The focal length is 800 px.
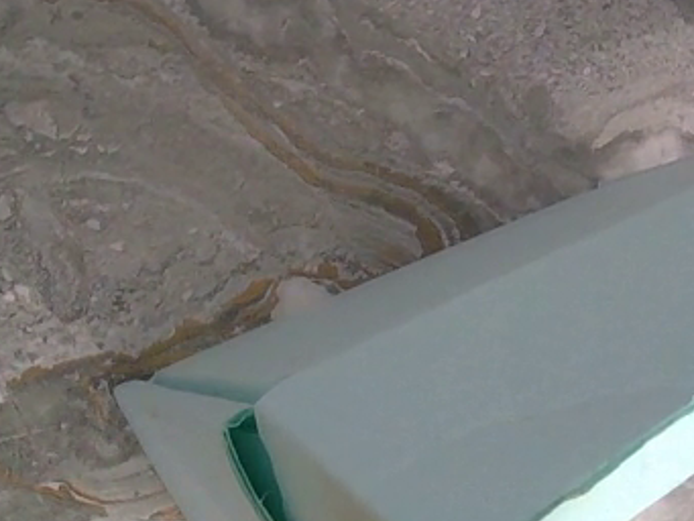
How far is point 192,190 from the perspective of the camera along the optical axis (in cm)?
20.1

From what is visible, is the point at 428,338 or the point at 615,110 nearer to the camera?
the point at 428,338

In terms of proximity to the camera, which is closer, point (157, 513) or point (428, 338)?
point (428, 338)

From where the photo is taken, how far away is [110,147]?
0.195 metres

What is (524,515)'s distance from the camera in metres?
0.073

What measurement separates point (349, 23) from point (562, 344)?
0.147 metres

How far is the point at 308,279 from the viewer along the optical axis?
209 millimetres

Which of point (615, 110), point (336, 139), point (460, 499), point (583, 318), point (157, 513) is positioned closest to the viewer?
point (460, 499)

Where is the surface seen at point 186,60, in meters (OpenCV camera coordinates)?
(-0.038, -0.048, 0.203)

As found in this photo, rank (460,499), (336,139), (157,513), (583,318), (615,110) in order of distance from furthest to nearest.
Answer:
(615,110), (336,139), (157,513), (583,318), (460,499)

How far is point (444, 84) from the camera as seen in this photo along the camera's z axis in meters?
0.230

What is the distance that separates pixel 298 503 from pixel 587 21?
0.673 feet

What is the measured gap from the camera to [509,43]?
9.44 inches

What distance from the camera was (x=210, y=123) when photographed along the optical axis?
0.204m

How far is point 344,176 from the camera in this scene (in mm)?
216

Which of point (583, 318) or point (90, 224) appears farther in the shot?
point (90, 224)

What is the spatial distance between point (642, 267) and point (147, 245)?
0.405ft

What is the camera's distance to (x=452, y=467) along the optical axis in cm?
8.1

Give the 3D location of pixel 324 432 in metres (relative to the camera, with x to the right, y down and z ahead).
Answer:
(-0.002, 0.020, 0.091)

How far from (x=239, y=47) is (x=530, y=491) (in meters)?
0.159

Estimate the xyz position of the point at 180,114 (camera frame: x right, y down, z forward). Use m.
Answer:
(-0.039, -0.035, 0.202)

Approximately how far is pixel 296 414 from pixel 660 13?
0.746ft

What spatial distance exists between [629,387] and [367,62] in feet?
0.505
